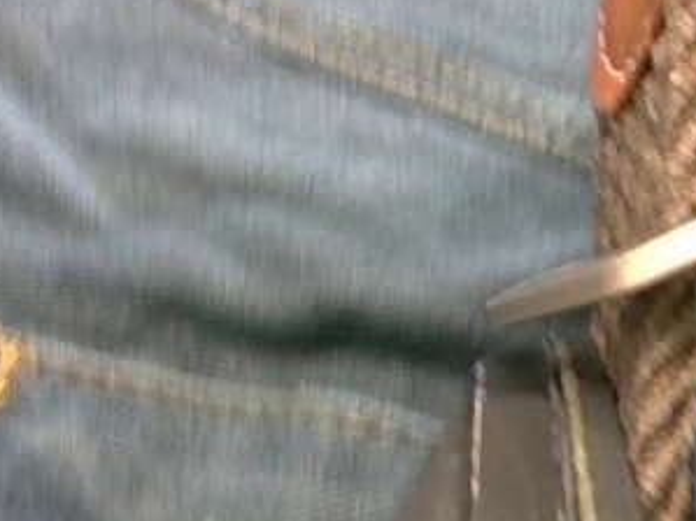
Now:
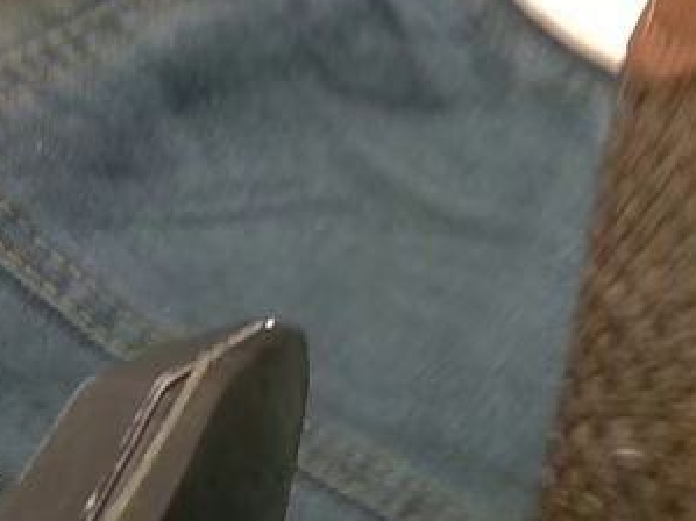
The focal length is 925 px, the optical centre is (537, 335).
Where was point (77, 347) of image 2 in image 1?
[191, 14]
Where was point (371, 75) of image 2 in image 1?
out of view
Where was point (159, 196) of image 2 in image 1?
out of view
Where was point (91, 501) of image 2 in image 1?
on the gripper
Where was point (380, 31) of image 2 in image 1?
out of view
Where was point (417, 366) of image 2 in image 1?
[571, 8]
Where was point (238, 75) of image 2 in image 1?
out of view
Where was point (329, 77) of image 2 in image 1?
out of view
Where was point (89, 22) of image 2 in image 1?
out of view
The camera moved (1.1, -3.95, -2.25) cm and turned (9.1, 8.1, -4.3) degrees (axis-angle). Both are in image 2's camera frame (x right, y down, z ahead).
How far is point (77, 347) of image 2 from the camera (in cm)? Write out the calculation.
In image 1: (191, 14)
Lens distortion: small
With the camera's turn undone = (191, 14) rotated by (-9.1, -8.1, 4.3) degrees = (73, 127)
Disparity in y = 127 - 347 = -220 px
Pixels from centre = 127 - 335 = -208 px
Depth = (focal length * move down - pixels from centre * move ahead) / disparity = (925 * (-3.95) - (-208) * (-2.25)) / (-220) = (-3653.75 - 468) / (-220) = -4121.75 / (-220) = 18.7 cm
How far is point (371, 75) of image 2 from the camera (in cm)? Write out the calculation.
In image 1: out of view, so can't triangulate
Estimated depth: about 24.6 cm
